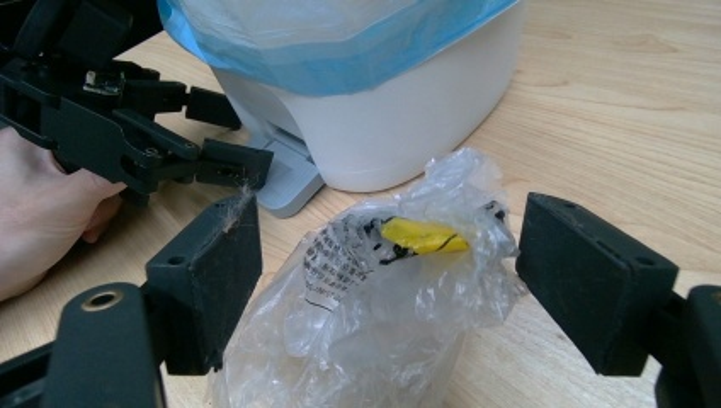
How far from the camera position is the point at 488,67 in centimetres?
20.3

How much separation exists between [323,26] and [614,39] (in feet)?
0.82

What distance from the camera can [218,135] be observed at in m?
0.29

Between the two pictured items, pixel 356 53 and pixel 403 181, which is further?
pixel 403 181

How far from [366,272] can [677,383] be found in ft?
0.20

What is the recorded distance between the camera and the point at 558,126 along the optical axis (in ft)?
0.74

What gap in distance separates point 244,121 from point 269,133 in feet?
0.08

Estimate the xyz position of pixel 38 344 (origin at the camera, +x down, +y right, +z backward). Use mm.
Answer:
(75, -172, -197)

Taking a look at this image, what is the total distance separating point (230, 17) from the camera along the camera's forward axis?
132 mm

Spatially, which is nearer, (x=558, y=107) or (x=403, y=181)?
(x=403, y=181)

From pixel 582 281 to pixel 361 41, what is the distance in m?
0.11

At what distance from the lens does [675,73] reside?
235 mm

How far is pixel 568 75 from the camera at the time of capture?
0.25m

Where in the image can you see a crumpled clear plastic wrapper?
(383, 298)

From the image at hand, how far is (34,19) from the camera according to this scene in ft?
0.53

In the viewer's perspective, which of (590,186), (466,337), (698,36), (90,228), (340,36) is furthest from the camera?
(698,36)

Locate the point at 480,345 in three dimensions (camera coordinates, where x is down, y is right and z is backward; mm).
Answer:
(60, 50, -154)

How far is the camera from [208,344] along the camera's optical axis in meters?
0.07
